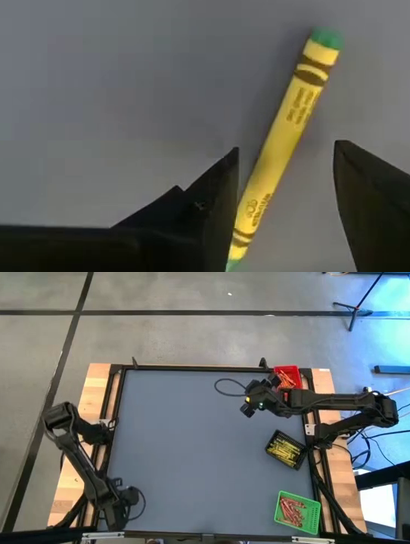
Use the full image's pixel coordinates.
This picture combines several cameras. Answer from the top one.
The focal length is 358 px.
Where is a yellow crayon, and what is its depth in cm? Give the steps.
Position in the image: (282, 132)
Edges: (262, 145), (291, 156)
Apparent span = √((291 − 262)² + (156 − 145)²) = 31 px
Physical span ≈ 1.0 cm
Depth = focal length × physical span / apparent span = 358 × 1.0 / 31 = 11.5 cm
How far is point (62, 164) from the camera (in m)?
0.12
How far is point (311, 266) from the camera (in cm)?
16.7
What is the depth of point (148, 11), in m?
0.10
